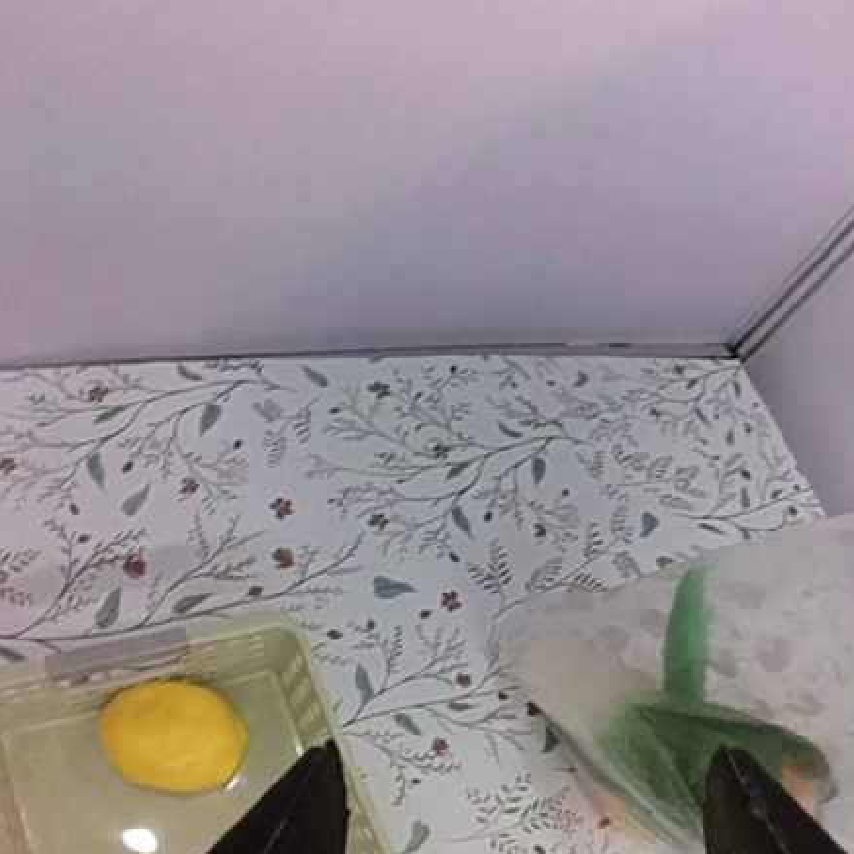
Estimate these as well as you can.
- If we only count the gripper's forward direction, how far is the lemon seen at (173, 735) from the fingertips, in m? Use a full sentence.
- Measured along the approach axis, the fingertips are short of the lemon seen at (173, 735) by 0.142 metres.
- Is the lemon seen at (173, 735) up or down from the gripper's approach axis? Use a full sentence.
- In the end effector's frame, pointing straight at the lemon seen at (173, 735) requires the gripper to move down.
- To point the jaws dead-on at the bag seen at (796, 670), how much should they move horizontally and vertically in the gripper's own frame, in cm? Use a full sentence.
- The alignment correction needed for the bag seen at (796, 670) in the tool frame is 11.4 centimetres to the right and 10.9 centimetres down.
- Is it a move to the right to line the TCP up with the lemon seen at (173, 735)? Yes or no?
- No.
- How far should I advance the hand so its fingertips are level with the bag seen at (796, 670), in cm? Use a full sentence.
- The approach depth from the fingertips to the bag seen at (796, 670) is about 12.8 centimetres.
